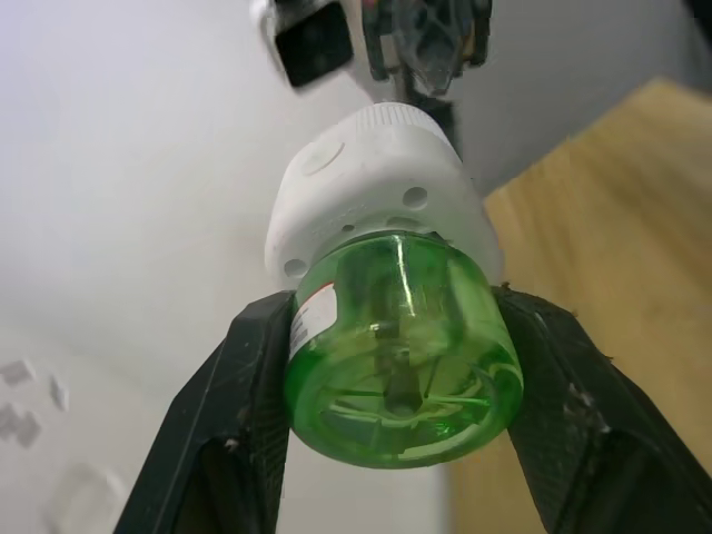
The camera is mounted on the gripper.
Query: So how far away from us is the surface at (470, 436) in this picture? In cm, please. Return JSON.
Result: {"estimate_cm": 8.0}
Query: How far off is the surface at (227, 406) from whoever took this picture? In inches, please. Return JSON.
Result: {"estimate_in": 2.4}
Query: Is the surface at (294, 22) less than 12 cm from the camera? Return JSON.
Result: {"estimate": false}
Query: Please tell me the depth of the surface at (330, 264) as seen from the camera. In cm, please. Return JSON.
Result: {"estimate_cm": 8.7}
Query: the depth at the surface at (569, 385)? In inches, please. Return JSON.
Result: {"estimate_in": 2.5}
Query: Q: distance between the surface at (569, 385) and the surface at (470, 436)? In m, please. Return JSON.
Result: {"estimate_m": 0.024}
